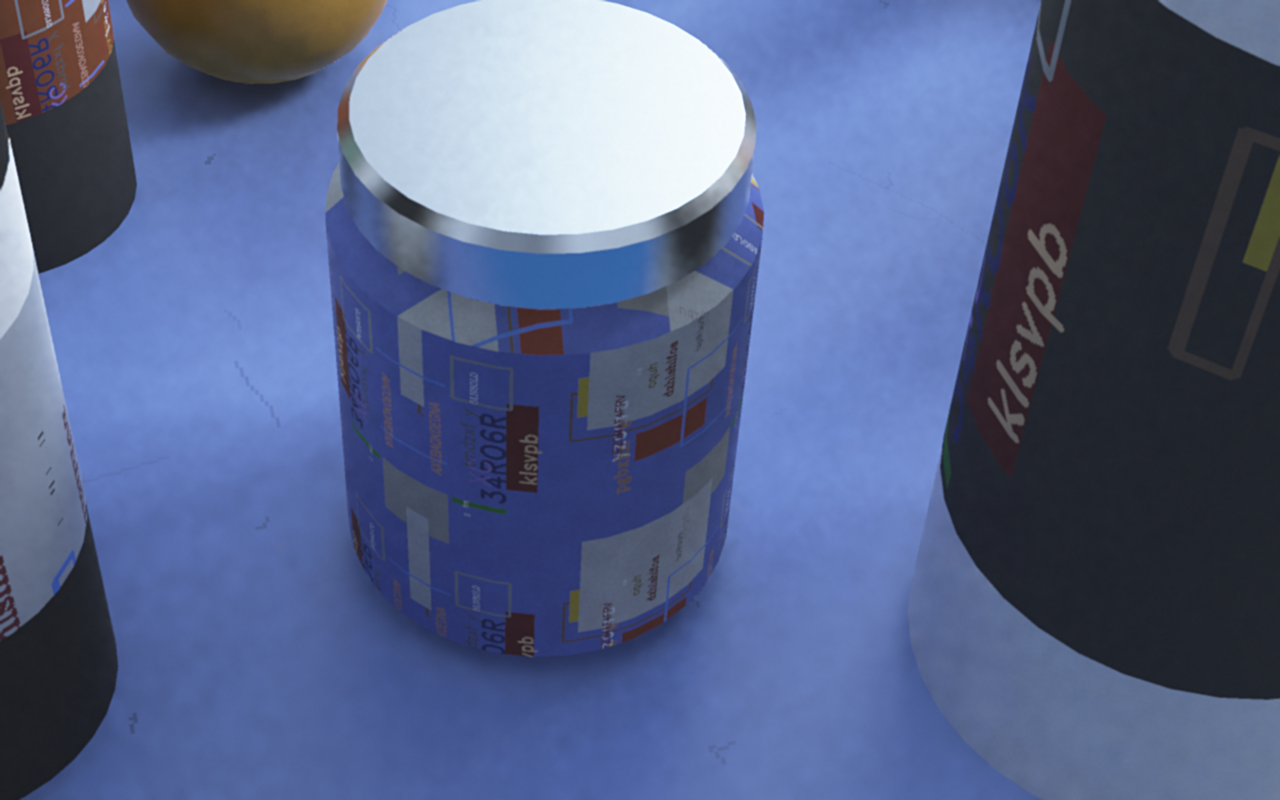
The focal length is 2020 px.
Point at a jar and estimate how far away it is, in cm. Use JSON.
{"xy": [542, 318], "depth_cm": 30.9}
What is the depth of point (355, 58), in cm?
49.7
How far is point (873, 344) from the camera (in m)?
0.43
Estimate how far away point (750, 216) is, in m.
0.33
